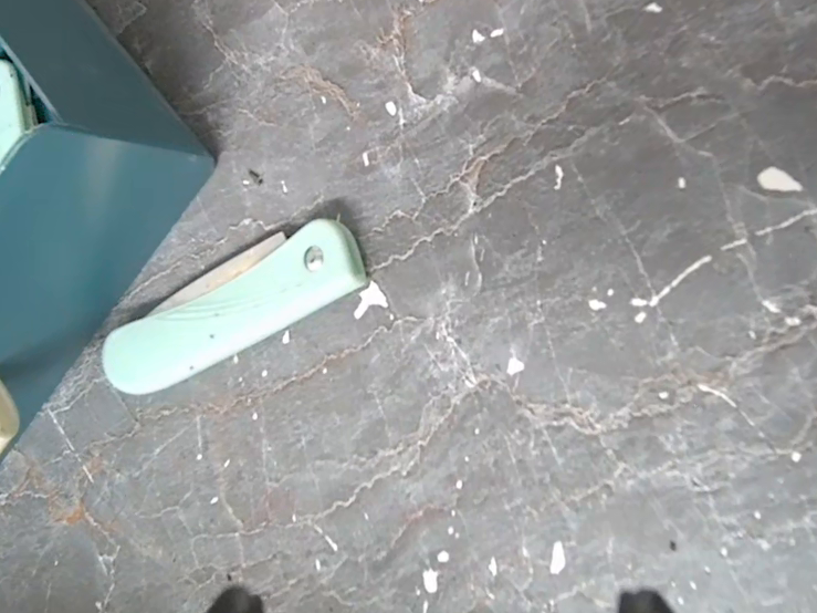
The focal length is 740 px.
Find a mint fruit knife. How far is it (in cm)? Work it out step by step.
Pixel: (299, 271)
Endpoints: (211, 270), (249, 345)
Size in pixels = √((249 - 211)² + (345 - 270)²) = 84 px
True size ≈ 2.6 cm
Depth = focal length × true size / size in pixels = 740 × 2.6 / 84 = 22.9 cm
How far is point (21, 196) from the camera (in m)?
0.188
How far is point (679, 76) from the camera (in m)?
0.184
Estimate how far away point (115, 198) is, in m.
0.215
